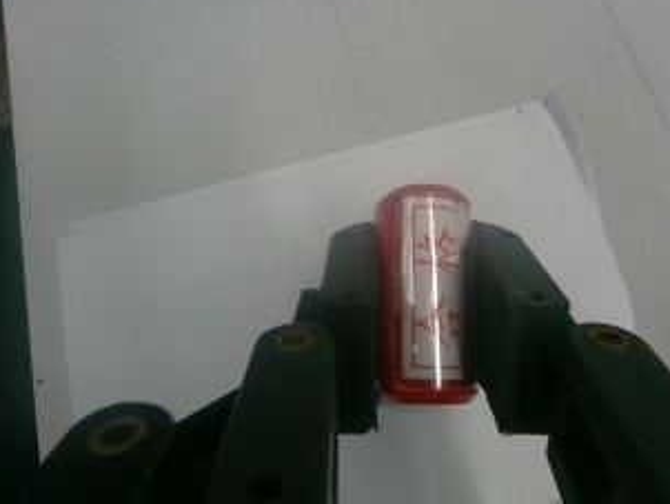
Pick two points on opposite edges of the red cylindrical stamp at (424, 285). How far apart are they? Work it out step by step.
Physical size ≈ 4.1 cm
Endpoints: (422, 185), (428, 402)
Size in the image = sqrt((428 - 422)^2 + (402 - 185)^2) = 217 px
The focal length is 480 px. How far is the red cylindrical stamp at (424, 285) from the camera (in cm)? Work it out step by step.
Distance = focal length * physical size / size in the image = 480 * 4.1 / 217 = 9.1 cm
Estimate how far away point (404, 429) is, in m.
0.124
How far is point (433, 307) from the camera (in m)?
0.088
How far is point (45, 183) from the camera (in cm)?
14.2
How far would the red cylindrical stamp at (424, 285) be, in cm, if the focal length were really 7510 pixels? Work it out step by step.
Distance = focal length * physical size / size in the image = 7510 * 4.1 / 217 = 141.9 cm
